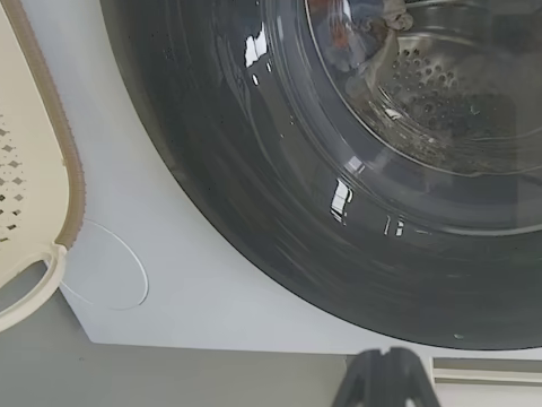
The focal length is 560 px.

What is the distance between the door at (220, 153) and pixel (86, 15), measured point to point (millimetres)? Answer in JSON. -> {"estimate_mm": 129}
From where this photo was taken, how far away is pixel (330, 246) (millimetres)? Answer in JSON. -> {"estimate_mm": 428}
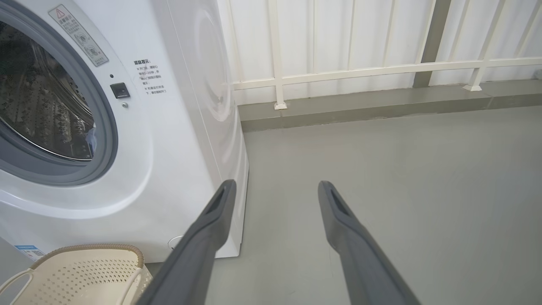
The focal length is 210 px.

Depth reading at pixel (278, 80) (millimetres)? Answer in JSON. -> {"estimate_mm": 1099}
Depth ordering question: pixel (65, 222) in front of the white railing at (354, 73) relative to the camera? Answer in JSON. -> {"estimate": true}
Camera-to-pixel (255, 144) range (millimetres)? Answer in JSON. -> {"estimate_mm": 1049}
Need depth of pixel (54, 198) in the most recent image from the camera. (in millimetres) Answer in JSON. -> {"estimate_mm": 416}
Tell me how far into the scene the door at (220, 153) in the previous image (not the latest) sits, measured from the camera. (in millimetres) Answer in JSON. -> {"estimate_mm": 413}
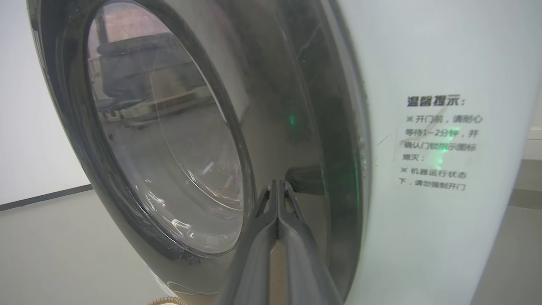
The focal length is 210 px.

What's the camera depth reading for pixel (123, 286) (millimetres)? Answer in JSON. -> {"estimate_mm": 588}
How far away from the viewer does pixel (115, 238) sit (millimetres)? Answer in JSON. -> {"estimate_mm": 783}
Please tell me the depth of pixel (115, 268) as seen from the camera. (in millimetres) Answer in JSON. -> {"estimate_mm": 652}
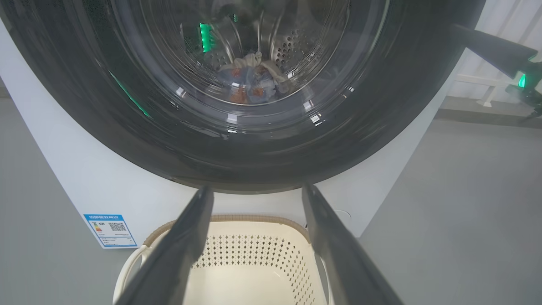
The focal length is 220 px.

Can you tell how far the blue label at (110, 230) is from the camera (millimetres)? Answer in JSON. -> {"estimate_mm": 399}
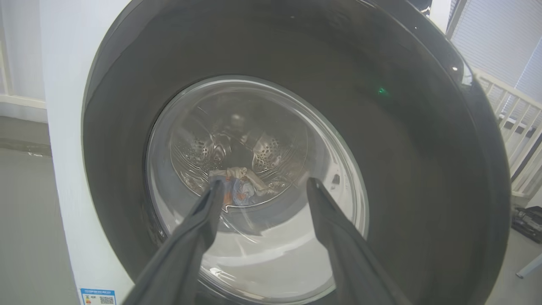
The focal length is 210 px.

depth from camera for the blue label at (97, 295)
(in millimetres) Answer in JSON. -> {"estimate_mm": 401}
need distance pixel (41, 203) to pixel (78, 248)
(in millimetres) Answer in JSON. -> {"estimate_mm": 525}
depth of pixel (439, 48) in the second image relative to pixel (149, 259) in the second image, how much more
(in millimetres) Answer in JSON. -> {"estimate_mm": 585}
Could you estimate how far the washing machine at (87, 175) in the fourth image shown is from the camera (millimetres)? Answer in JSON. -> {"estimate_mm": 318}
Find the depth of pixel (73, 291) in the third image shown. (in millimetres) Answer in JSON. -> {"estimate_mm": 588}
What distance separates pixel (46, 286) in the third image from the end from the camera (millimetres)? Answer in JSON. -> {"estimate_mm": 609}
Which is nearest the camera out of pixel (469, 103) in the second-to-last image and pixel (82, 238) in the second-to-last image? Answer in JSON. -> {"estimate": "pixel (82, 238) in the second-to-last image"}
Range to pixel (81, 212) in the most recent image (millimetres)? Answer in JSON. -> {"estimate_mm": 328}
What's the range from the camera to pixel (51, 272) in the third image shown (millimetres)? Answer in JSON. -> {"estimate_mm": 655}
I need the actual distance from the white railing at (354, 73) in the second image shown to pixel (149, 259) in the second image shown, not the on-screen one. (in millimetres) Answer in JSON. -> {"estimate_mm": 1183}
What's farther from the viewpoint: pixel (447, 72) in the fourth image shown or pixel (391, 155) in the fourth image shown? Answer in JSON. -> {"estimate": "pixel (391, 155) in the fourth image shown"}
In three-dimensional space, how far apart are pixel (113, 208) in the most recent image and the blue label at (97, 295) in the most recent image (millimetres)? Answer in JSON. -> {"estimate_mm": 277}
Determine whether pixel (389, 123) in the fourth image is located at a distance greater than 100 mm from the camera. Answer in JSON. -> {"estimate": true}
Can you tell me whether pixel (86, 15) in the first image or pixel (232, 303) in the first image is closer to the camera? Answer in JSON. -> {"estimate": "pixel (86, 15) in the first image"}
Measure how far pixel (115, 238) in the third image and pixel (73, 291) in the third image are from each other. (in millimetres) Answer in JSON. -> {"estimate_mm": 213}
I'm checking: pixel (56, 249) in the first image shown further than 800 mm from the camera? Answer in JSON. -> {"estimate": false}
